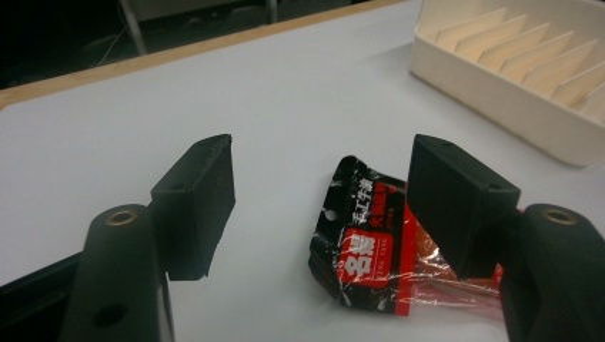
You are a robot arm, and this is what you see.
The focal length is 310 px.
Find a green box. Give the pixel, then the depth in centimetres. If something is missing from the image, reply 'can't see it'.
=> can't see it
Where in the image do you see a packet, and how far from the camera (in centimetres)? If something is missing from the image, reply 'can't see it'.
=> [378, 241], 21.1 cm
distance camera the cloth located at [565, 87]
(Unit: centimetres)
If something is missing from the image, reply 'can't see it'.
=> can't see it
